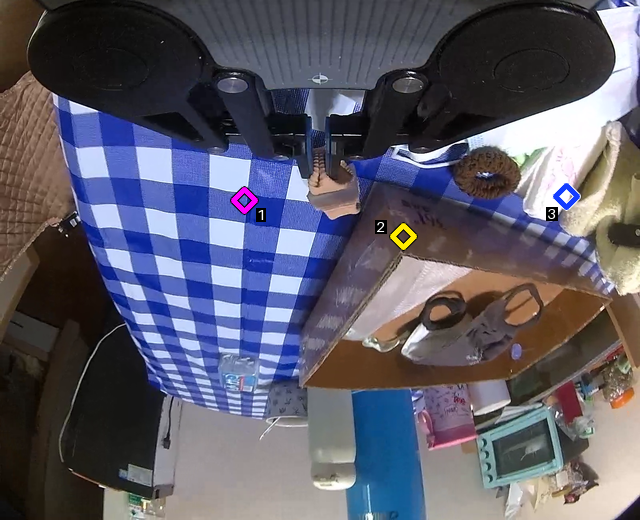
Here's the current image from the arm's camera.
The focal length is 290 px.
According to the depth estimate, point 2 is 160 mm from the camera.
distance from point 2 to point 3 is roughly 154 mm
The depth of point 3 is 175 mm.
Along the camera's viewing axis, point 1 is 205 mm out.
